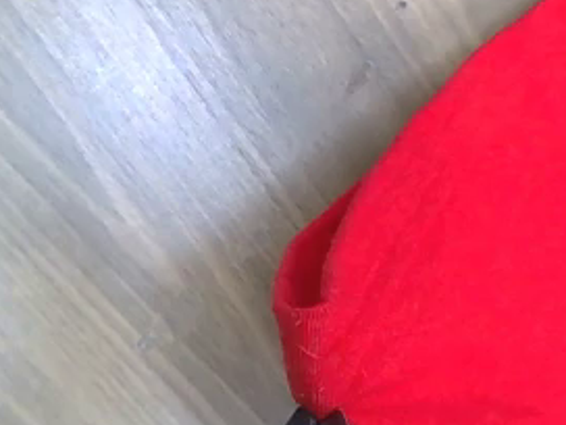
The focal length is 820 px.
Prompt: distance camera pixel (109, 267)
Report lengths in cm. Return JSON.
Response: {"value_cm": 23.8}

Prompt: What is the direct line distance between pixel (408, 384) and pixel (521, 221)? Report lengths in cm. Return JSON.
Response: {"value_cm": 5.9}

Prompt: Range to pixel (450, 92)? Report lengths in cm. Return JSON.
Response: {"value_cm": 24.5}

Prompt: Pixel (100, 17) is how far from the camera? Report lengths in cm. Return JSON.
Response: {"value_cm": 23.8}

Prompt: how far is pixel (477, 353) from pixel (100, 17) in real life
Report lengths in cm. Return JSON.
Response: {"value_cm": 14.3}

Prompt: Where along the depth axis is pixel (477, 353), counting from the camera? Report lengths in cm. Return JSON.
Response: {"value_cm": 23.8}

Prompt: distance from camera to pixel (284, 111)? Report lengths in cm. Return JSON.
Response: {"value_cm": 24.9}

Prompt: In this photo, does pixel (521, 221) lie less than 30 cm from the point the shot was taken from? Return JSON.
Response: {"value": true}

